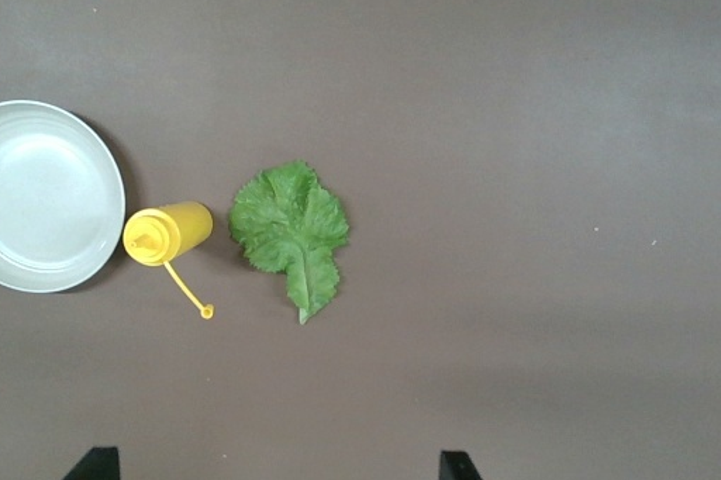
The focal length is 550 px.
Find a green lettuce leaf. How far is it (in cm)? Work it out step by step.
Position in the image: (286, 221)
Endpoints: (251, 180), (337, 282)
Size in the image = sqrt((337 - 251)^2 + (282 - 180)^2) = 133 px
Physical size: about 14.1 cm
Distance from the camera = focal length * physical size / size in the image = 550 * 14.1 / 133 = 58.3 cm
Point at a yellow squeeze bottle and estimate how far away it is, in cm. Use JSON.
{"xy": [158, 234], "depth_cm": 43.4}
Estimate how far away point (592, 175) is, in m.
0.57
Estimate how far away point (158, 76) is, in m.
0.56
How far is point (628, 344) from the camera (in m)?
0.60
